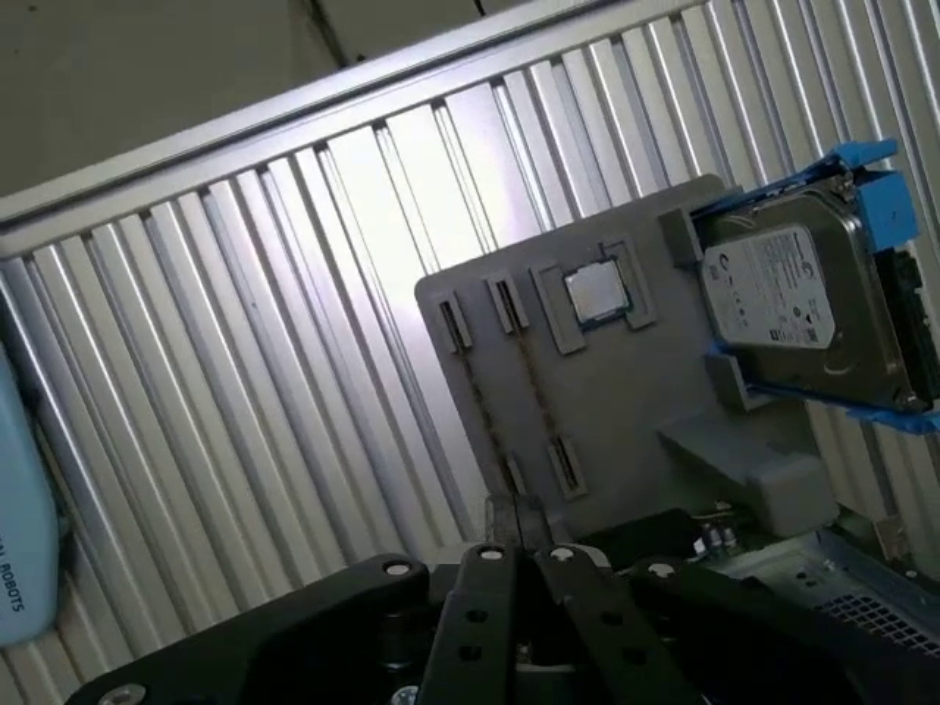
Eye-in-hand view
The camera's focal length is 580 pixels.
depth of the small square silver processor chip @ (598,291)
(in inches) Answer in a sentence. The camera sees the small square silver processor chip @ (598,291) at a depth of 13.9 in.
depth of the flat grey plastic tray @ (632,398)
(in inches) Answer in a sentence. The camera sees the flat grey plastic tray @ (632,398) at a depth of 14.6 in.
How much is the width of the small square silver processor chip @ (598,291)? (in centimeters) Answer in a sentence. The physical width of the small square silver processor chip @ (598,291) comes out to 3.3 cm.
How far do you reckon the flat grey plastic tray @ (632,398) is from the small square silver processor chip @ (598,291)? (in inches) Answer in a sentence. Between the flat grey plastic tray @ (632,398) and the small square silver processor chip @ (598,291), the distance is 2.9 in.
